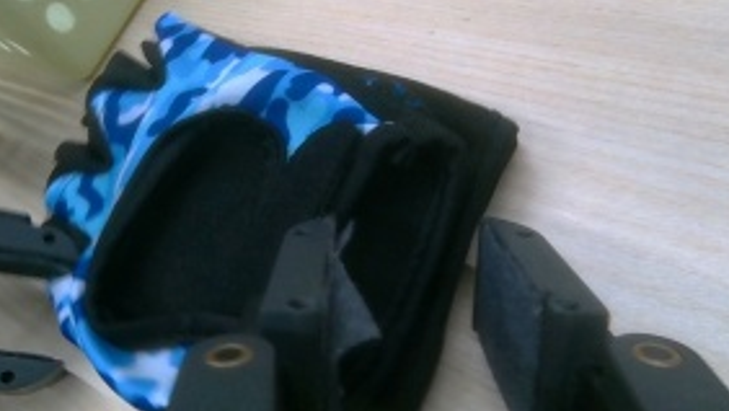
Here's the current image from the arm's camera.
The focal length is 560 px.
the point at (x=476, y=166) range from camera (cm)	10.4
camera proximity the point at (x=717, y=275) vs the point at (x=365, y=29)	point at (x=717, y=275)
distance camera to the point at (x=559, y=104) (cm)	12.9
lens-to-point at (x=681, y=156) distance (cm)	11.3
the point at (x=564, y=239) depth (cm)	11.5
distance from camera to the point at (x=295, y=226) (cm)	10.2
